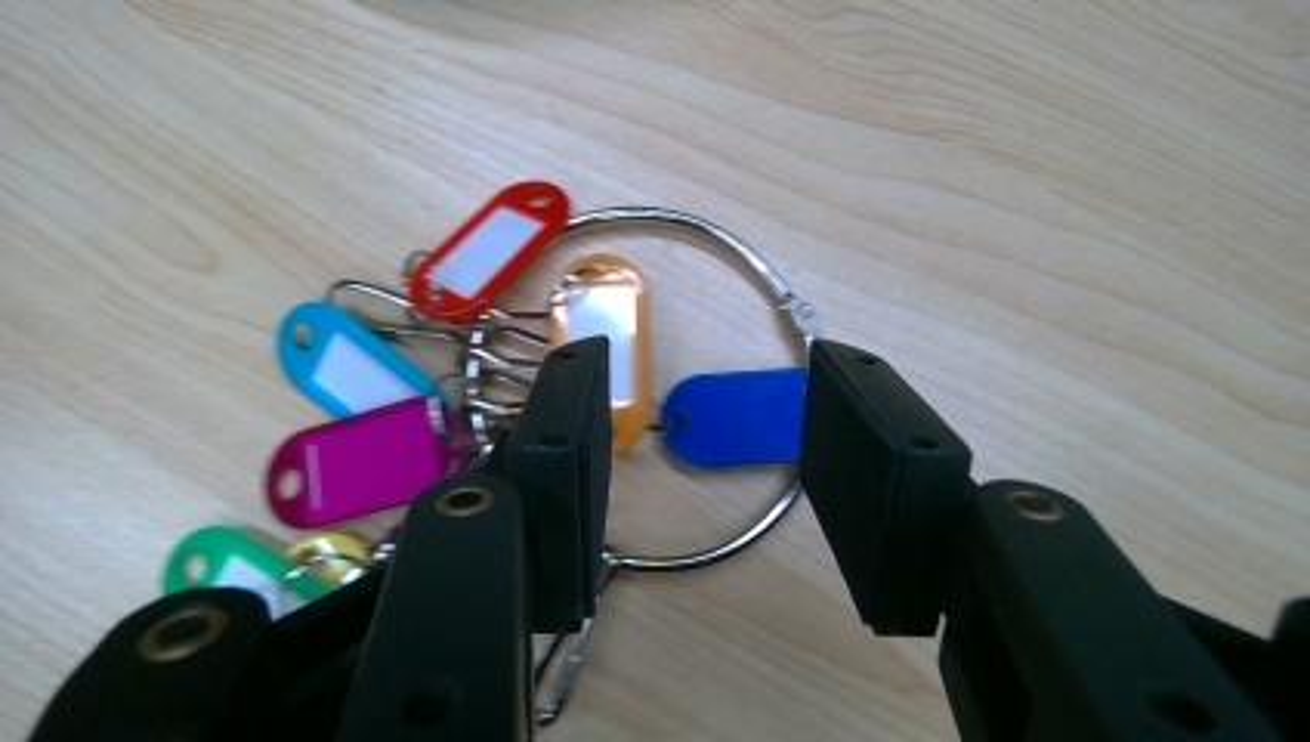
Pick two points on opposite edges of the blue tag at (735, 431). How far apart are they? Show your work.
Actual size ~ 2.1 cm
Edges: (732, 375), (737, 465)
Apparent size = sqrt((737 - 732)**2 + (465 - 375)**2) = 90 px
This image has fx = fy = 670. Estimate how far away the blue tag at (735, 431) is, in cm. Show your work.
Distance from the camera = focal length * actual size / apparent size = 670 * 2.1 / 90 = 15.6 cm
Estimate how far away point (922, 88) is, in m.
0.20
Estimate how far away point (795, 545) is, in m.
0.16
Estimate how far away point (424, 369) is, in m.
0.16
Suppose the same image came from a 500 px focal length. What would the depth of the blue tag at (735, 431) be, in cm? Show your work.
Distance from the camera = focal length * actual size / apparent size = 500 * 2.1 / 90 = 11.7 cm
